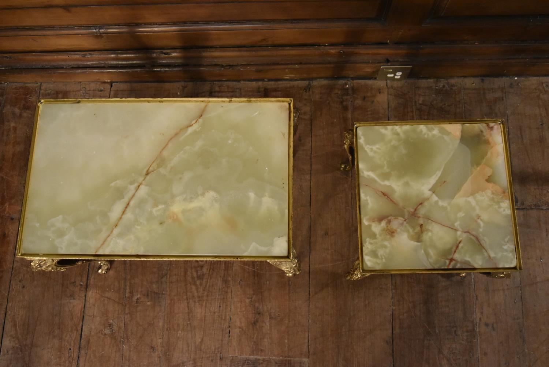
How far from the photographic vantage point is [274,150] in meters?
1.40

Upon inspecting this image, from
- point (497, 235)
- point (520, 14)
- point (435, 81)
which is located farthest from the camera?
point (435, 81)

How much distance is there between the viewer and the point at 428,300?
172cm

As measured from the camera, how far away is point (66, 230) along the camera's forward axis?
1.36m

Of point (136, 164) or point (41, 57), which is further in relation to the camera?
point (41, 57)

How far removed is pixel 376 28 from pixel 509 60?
0.70 meters

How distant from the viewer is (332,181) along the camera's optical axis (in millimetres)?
1829

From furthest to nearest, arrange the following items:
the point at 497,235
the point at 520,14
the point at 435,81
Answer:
1. the point at 435,81
2. the point at 520,14
3. the point at 497,235

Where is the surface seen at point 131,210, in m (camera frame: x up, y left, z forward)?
(-0.10, 0.51, 1.37)

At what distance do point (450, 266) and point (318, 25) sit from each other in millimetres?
1077

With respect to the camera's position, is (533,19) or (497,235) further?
(533,19)

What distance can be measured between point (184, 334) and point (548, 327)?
5.32 feet

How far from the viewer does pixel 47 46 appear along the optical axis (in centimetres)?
178

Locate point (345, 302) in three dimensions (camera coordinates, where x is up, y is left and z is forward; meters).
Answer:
(-0.54, -0.32, 1.73)

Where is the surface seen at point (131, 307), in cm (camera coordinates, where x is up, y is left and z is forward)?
(-57, 66, 176)

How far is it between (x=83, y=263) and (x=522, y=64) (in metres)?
2.28

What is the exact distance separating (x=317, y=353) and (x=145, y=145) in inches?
45.5

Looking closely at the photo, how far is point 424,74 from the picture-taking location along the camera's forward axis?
1.88 metres

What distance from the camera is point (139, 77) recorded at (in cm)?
193

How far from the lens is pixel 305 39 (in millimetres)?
1690

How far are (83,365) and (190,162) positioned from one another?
1100 millimetres

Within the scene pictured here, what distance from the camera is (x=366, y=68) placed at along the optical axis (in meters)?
1.83

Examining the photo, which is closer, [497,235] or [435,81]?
[497,235]
